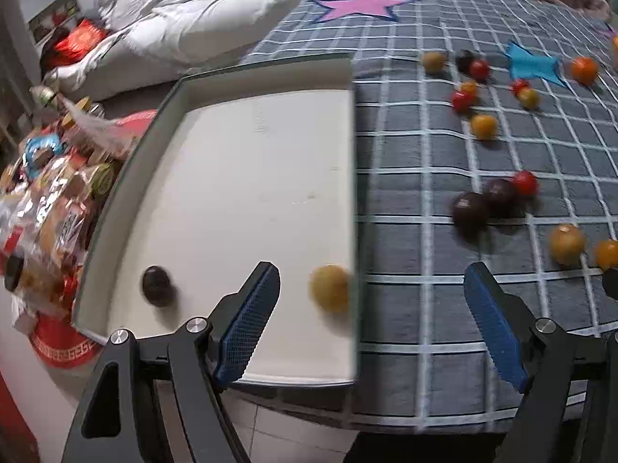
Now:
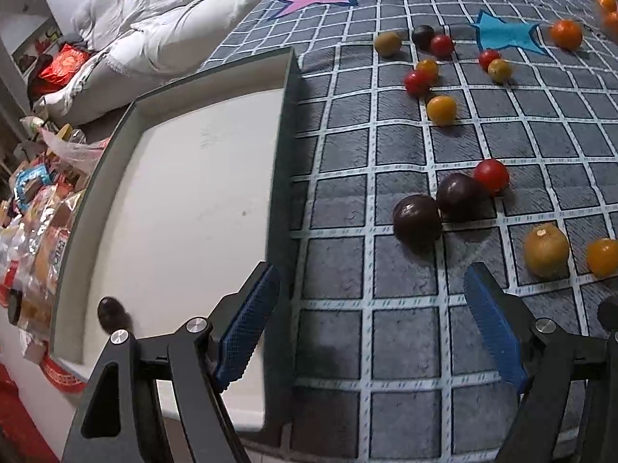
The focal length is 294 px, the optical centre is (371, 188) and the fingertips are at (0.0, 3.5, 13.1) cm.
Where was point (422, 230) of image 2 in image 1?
[473, 222]
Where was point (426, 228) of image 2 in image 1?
[475, 220]
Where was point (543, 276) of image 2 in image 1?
[564, 265]
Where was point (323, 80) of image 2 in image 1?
[374, 87]
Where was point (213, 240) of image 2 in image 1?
[275, 219]
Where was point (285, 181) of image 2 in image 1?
[353, 173]
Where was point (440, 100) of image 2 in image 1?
[483, 119]
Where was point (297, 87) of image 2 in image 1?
[352, 91]
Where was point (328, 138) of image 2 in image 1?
[385, 139]
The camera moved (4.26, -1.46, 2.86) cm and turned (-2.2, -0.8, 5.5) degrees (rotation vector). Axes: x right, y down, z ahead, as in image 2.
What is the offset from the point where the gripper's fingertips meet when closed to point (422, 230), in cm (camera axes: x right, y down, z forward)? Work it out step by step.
Match in image 1: (473, 222)
Lens distortion: too large to triangulate
Estimated depth ≈ 14.7 cm
Right of the camera = (x - centre x) · depth / focal length = (422 - 371) · 14.7 / 294 = 2.5 cm
Down from the camera = (y - centre y) · depth / focal length = (230 - 188) · 14.7 / 294 = 2.1 cm
From the fingertips = (right, down, depth) - fingertips = (2.5, 2.1, 14.7) - (0.0, 3.5, 13.1) = (2.5, -1.4, 1.6) cm
Between the fingers? no
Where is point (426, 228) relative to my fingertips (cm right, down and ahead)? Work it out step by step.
Match in image 1: (475, 220)
Lens distortion: too large to triangulate
Estimated depth ≈ 14.7 cm
Right of the camera = (x - centre x) · depth / focal length = (426 - 371) · 14.7 / 294 = 2.8 cm
Down from the camera = (y - centre y) · depth / focal length = (228 - 188) · 14.7 / 294 = 2.0 cm
From the fingertips = (right, down, depth) - fingertips = (2.8, 2.0, 14.7) - (0.0, 3.5, 13.1) = (2.8, -1.5, 1.6) cm
Between the fingers? no
